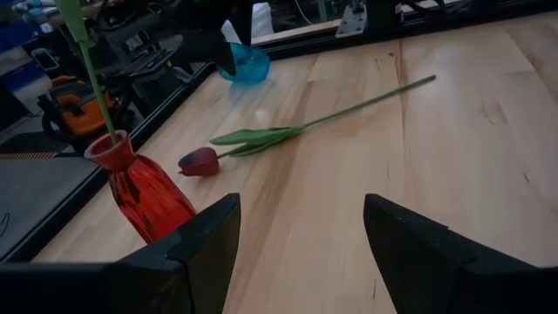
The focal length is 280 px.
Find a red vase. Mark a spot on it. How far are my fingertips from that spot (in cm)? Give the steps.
Where the fingertips would meet: at (307, 208), depth: about 11.0 cm
Red vase: at (143, 189), depth: about 24.5 cm
Forward = object depth - fingertip depth = 24.5 - 11.0 = 13.5 cm
Right of the fingertips: about -13.0 cm
Down from the fingertips: about 0.7 cm
Distance = sqrt(forward^2 + right^2 + down^2) = sqrt(13.5^2 + (-13.0)^2 + 0.7^2) = 18.8 cm
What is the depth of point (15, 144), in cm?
307.6
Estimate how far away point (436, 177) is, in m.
0.24
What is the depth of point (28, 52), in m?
2.93
